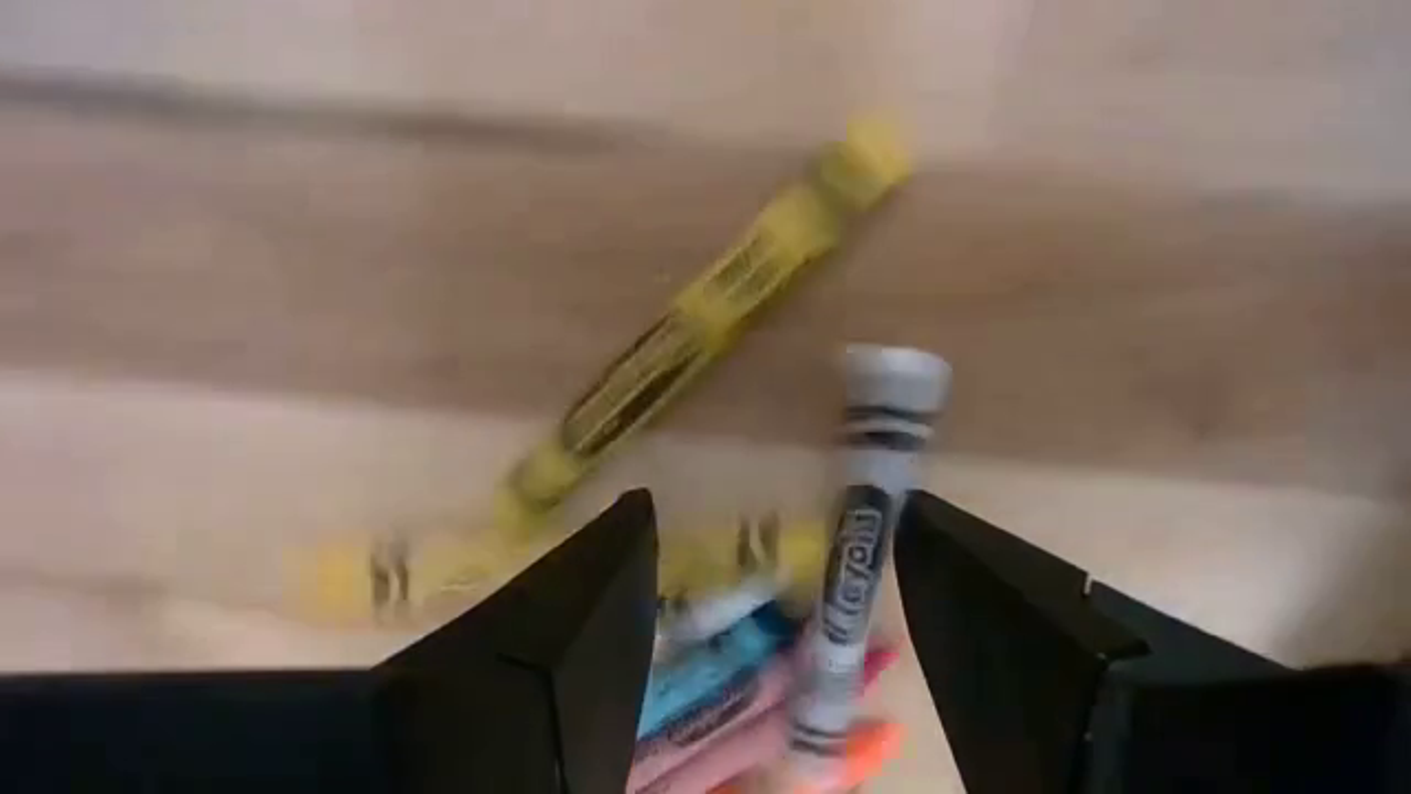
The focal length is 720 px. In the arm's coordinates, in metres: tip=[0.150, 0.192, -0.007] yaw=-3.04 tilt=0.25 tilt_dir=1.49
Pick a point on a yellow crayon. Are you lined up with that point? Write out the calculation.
Yellow crayon: at (702, 314)
Spot straight below the gripper: (787, 493)
Gap right in the picture ≈ -0.013 m
Gap up in the picture ≈ 0.033 m
Picture right, in the arm's axes = (cos(yaw), sin(yaw)) = (cos(-3.04), sin(-3.04)) = (-0.995, -0.101)
Picture up, in the arm's axes = (-sin(yaw), cos(yaw)) = (0.101, -0.995)
Move = gap right · picture right + gap up · picture up = -0.013 · (-0.995, -0.101) + 0.033 · (0.101, -0.995) = (0.016, -0.032) m
Goal = tip + move = (0.150, 0.192) + (0.016, -0.032) = (0.166, 0.160) m
Length of the move = √(0.016² + (-0.032)²) = 0.036 m
Lined up (within 0.02 m)? 0.036 ≥ 0.02, so no
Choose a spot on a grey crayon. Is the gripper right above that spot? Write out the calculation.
Grey crayon: at (858, 541)
Spot straight below the gripper: (787, 493)
Gap right in the picture ≈ 0.012 m
Gap up in the picture ≈ -0.005 m
Picture right, in the arm's axes = (cos(yaw), sin(yaw)) = (cos(-3.04), sin(-3.04)) = (-0.995, -0.101)
Picture up, in the arm's axes = (-sin(yaw), cos(yaw)) = (0.101, -0.995)
Move = gap right · picture right + gap up · picture up = 0.012 · (-0.995, -0.101) + (-0.005) · (0.101, -0.995) = (-0.012, 0.004) m
Goal = tip + move = (0.150, 0.192) + (-0.012, 0.004) = (0.138, 0.196) m
Length of the move = √((-0.012)² + 0.004²) = 0.013 m
Lined up (within 0.02 m)? 0.013 < 0.02, so yes
